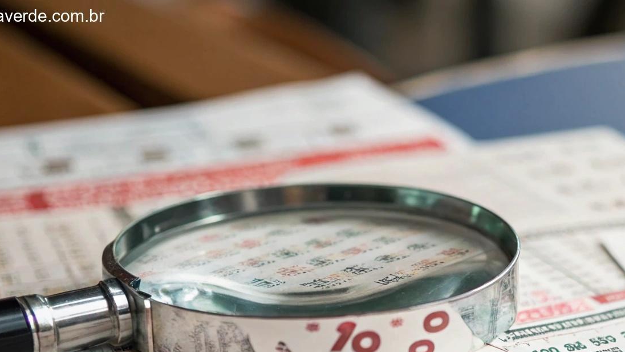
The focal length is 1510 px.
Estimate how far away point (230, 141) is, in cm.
41.7
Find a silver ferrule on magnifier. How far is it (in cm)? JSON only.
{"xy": [78, 319], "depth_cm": 27.3}
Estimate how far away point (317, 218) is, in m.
0.314
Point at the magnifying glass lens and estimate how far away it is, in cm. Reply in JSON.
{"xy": [312, 264], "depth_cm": 29.2}
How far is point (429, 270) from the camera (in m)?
0.290
